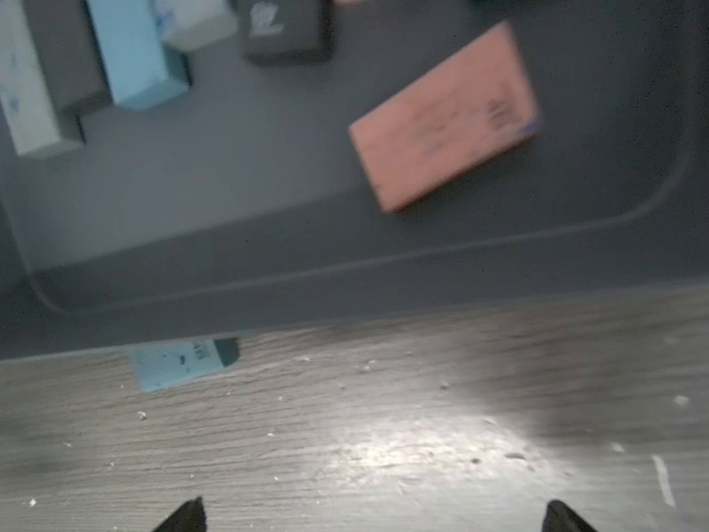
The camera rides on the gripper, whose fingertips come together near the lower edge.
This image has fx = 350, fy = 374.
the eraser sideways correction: Left 79 mm.
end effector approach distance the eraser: 52 mm.
